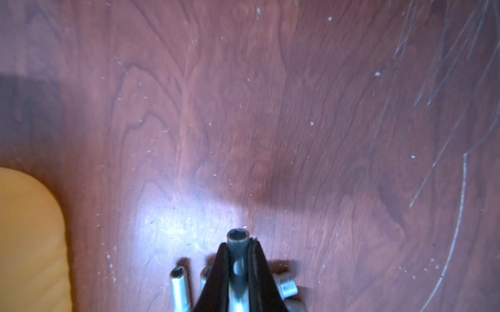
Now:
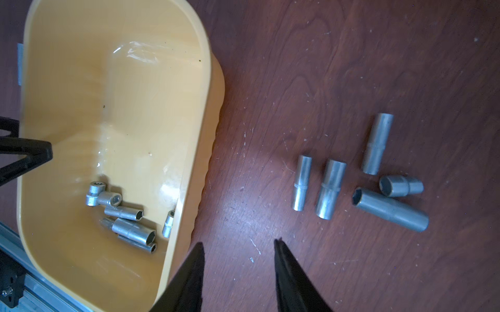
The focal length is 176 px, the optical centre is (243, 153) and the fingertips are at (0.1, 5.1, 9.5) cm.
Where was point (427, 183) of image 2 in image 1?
[306, 271]
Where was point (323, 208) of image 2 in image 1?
out of view
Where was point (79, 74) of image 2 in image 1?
out of view
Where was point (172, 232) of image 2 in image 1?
out of view
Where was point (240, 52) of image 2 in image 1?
[72, 162]
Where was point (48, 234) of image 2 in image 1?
out of view
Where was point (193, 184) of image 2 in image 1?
out of view
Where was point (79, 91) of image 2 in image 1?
out of view
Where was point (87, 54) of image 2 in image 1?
out of view
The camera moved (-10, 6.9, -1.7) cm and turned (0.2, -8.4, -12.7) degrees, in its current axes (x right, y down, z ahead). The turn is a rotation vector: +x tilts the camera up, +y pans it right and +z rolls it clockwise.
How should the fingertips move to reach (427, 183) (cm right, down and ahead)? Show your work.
Same point in image 1: (306, 271)
Lens distortion: small
Without the rotation = (306, 271) rotated by (-0.2, 8.4, 12.7) degrees = (307, 293)
Disparity in x = 307 - 427 = -120 px
Pixels from centre = 307 - 243 = 64 px
Depth = (focal length · move right - pixels from centre · move ahead) / disparity = (176 · (-10) - 64 · (-1.7)) / (-120) = (-1760 - (-108.8)) / (-120) = -1651.2 / (-120) = 13.8 cm
Right of the camera ≈ 14.6 cm
Down from the camera ≈ 2.2 cm
Offset = (right, down, depth) - fingertips = (14.6, 2.2, 13.8) - (0.1, 5.1, 9.5) = (14.5, -2.9, 4.3) cm
Between the fingers? no
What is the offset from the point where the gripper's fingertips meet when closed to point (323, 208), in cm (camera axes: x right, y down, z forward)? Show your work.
Same point in image 1: out of view, so can't triangulate
Depth ≈ 14.7 cm
Right of the camera ≈ 6.8 cm
Down from the camera ≈ 4.3 cm
Offset = (right, down, depth) - fingertips = (6.8, 4.3, 14.7) - (0.1, 5.1, 9.5) = (6.7, -0.8, 5.2) cm
Between the fingers? no
